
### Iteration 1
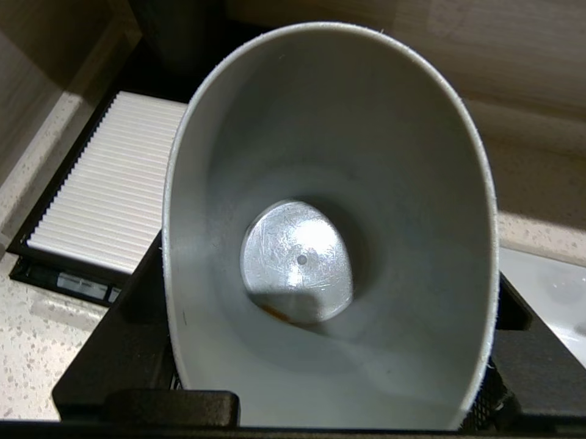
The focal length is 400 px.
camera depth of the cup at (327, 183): 15.5 cm.

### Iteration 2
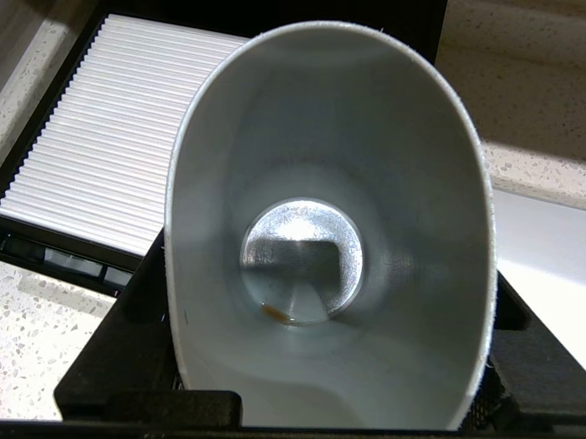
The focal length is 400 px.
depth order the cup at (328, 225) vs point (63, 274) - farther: Point (63, 274).

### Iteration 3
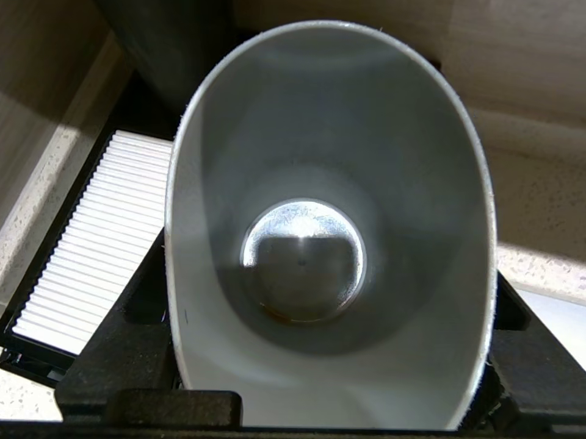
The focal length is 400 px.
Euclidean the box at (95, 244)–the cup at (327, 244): 15.3 cm.
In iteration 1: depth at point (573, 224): 35.6 cm.

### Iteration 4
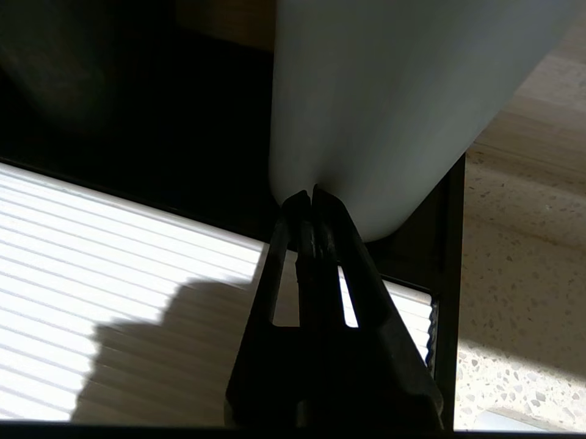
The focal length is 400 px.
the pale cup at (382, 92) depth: 9.4 cm.
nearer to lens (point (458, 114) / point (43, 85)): Point (458, 114).
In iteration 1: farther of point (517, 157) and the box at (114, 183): Point (517, 157).
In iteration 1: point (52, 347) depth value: 29.2 cm.
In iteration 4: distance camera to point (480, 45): 8.2 cm.
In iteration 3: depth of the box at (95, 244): 23.7 cm.
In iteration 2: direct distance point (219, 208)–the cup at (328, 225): 5.9 cm.
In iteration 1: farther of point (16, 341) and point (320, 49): Point (16, 341).
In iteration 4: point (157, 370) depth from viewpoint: 11.6 cm.
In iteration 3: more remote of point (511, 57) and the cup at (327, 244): Point (511, 57).
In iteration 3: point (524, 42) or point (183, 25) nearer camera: Point (183, 25).
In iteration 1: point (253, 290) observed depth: 16.2 cm.
